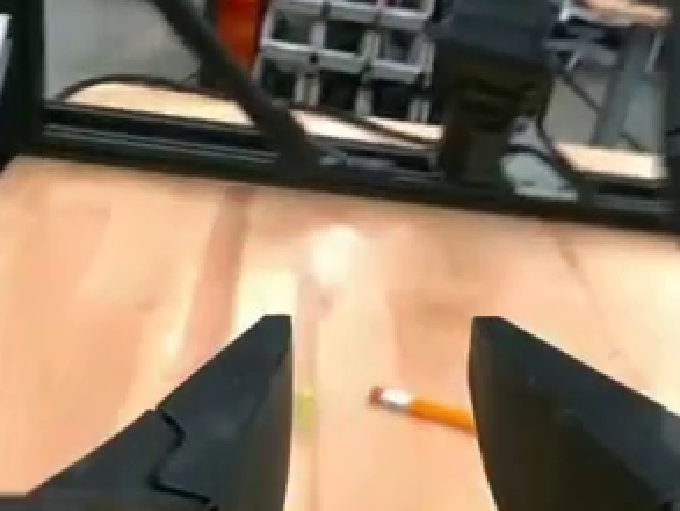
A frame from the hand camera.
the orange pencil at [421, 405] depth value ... 38.7 cm.
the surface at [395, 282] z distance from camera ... 49.3 cm.
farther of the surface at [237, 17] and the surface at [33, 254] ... The surface at [237, 17].
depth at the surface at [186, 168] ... 57.4 cm.
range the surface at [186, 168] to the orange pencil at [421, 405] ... 28.4 cm.
